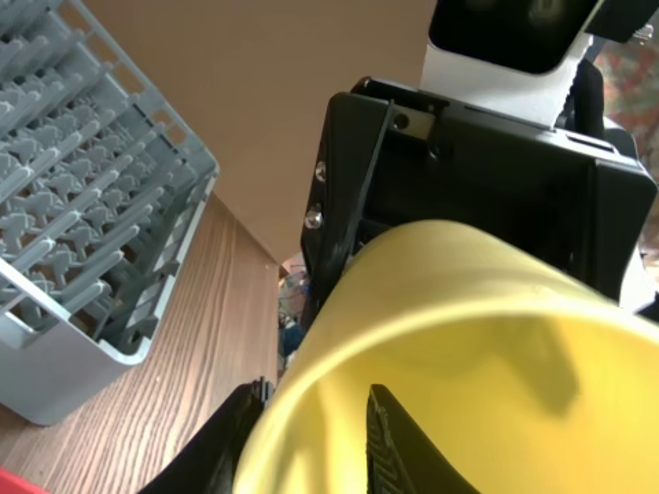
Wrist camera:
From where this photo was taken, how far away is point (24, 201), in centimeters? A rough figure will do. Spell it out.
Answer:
forty-four centimetres
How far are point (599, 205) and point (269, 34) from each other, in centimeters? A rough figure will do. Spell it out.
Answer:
seventy-nine centimetres
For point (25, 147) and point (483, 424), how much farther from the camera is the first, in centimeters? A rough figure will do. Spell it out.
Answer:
thirty-six centimetres
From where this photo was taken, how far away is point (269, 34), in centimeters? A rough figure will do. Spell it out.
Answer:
eighty centimetres
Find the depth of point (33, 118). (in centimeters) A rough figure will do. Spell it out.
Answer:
fifty-two centimetres
